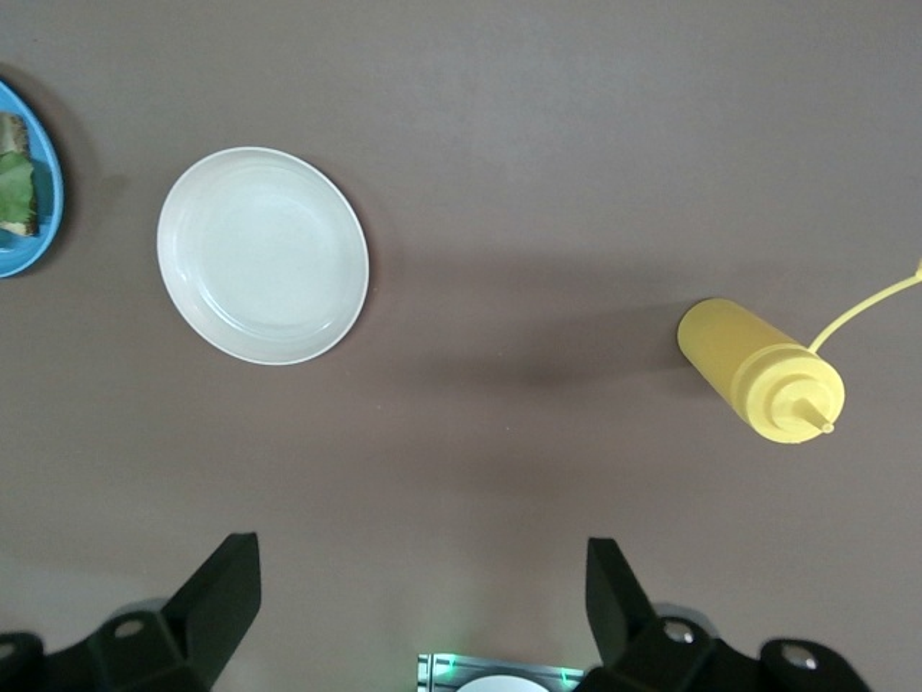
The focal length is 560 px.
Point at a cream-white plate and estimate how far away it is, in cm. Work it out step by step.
Position in the image: (261, 241)
Edges: (262, 149), (262, 364)
Apparent size = 364 - 149 = 215 px
Physical size: about 20.0 cm
Distance = focal length * physical size / apparent size = 560 * 20.0 / 215 = 52.1 cm
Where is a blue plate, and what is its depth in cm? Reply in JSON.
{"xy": [20, 251], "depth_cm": 53.2}
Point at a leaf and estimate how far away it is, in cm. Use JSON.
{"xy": [18, 191], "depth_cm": 51.3}
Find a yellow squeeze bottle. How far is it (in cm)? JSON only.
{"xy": [775, 382], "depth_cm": 36.5}
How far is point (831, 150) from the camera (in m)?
0.455
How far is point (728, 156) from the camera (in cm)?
46.4
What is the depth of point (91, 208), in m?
0.529
